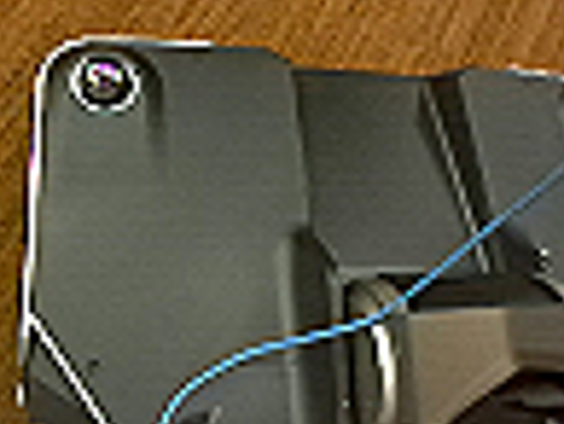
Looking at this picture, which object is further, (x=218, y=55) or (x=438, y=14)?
(x=438, y=14)

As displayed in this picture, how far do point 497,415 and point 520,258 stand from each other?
27.6 cm

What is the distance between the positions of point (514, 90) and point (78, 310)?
493mm

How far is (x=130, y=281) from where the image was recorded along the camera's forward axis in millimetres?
429

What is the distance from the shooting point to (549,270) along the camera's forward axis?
0.52m

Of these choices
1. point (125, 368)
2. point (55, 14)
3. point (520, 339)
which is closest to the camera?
point (520, 339)

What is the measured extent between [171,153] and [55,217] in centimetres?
10.7

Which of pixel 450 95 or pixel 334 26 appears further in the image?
pixel 334 26

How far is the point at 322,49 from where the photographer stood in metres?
0.86

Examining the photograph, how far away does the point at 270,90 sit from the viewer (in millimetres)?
497

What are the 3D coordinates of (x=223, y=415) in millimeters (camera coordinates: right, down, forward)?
(-43, 150, 389)

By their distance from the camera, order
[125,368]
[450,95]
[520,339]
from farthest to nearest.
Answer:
[450,95], [125,368], [520,339]

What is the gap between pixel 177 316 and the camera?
42.5cm

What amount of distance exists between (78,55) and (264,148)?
179mm

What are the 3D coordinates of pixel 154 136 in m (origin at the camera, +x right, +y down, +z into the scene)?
(-0.110, -0.065, 0.458)

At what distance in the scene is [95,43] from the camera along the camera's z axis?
1.521ft

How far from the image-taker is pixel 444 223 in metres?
0.55

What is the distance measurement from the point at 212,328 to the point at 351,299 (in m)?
0.11

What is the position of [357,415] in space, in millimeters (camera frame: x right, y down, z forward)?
(57, 152, 394)

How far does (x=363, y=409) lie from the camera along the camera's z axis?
0.39 metres

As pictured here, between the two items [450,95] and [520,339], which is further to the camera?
[450,95]

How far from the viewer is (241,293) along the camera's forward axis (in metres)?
0.44

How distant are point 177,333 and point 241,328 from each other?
0.166ft
